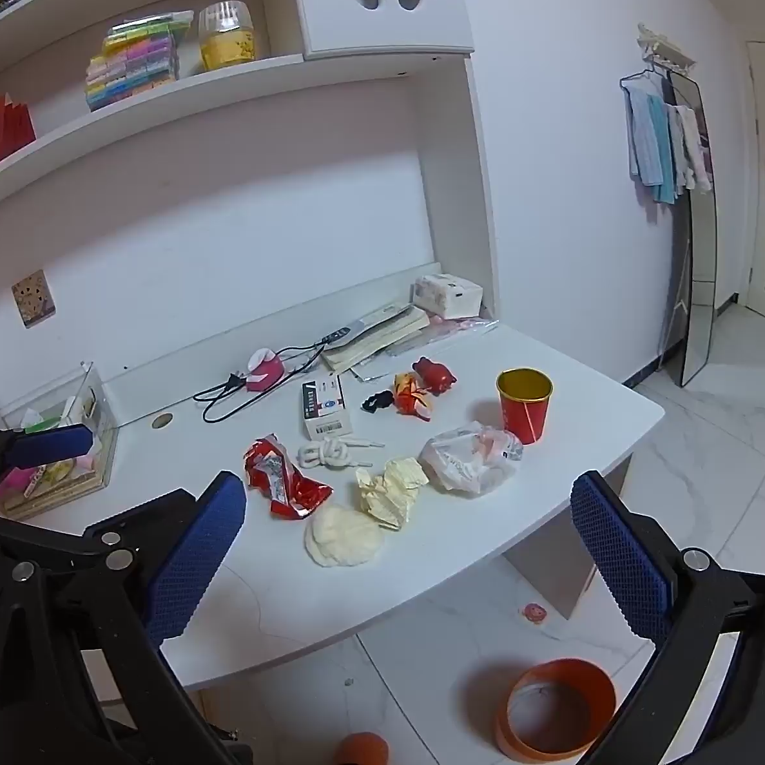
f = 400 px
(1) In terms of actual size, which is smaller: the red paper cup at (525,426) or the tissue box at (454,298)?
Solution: red paper cup
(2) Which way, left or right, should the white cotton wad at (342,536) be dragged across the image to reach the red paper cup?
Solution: right
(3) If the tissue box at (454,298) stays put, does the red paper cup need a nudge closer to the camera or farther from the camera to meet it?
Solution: farther
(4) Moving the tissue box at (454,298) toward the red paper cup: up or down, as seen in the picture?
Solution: down
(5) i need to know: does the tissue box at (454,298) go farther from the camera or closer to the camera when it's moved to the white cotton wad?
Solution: closer
